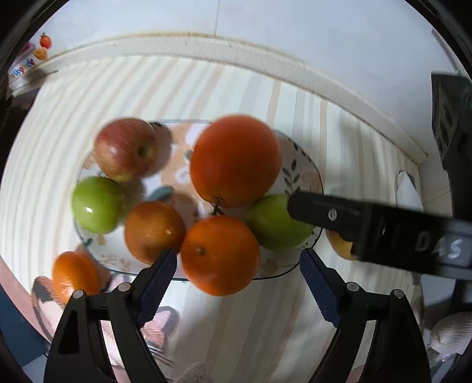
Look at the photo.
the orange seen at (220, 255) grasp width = 5.8 centimeters
